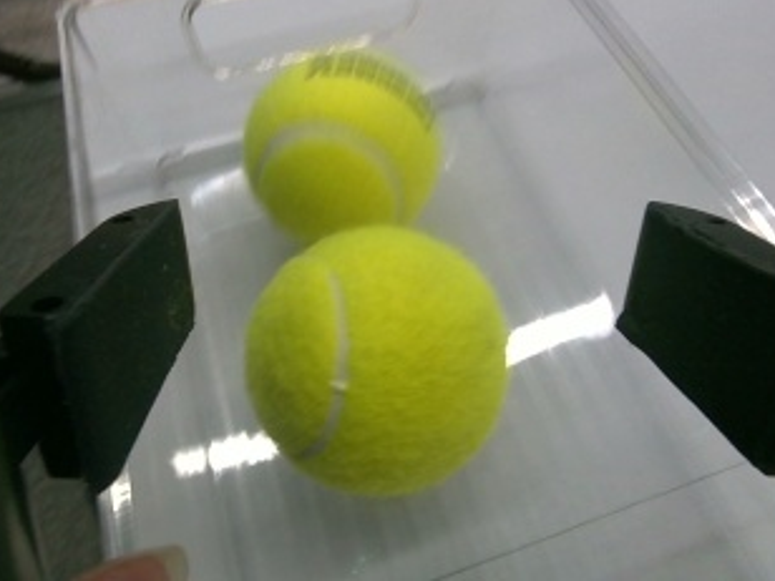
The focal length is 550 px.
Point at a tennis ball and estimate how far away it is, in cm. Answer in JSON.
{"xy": [343, 142], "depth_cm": 16.9}
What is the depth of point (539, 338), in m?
0.191
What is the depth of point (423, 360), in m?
0.127
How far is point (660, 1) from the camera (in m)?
0.274
